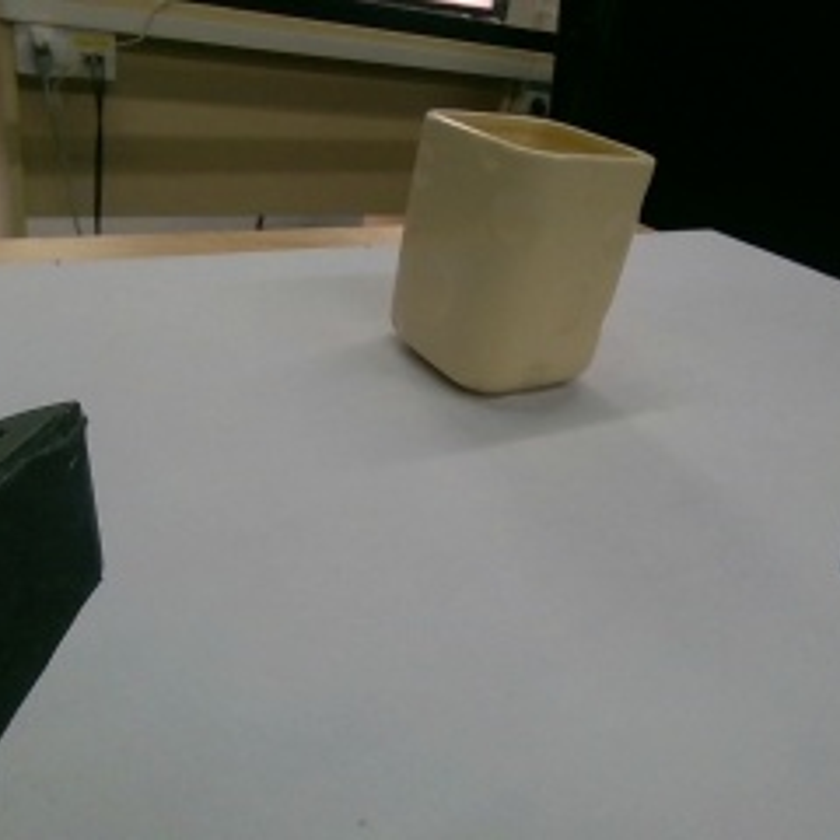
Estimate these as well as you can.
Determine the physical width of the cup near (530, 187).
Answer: Approx. 9.8 centimetres
